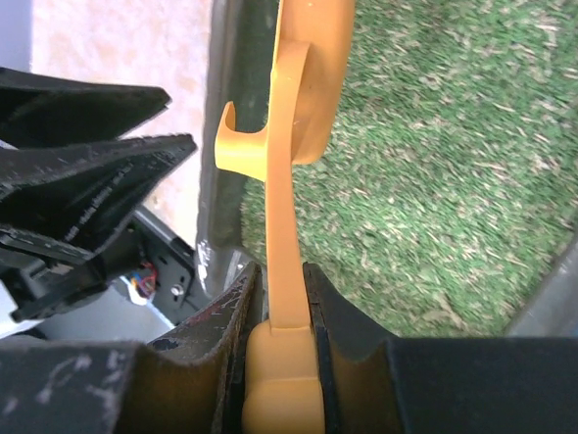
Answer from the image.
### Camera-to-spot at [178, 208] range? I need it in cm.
approx. 44.3 cm

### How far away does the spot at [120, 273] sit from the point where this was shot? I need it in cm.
approx. 45.6 cm

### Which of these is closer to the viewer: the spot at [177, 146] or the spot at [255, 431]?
the spot at [255, 431]

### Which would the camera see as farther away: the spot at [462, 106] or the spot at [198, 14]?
the spot at [198, 14]

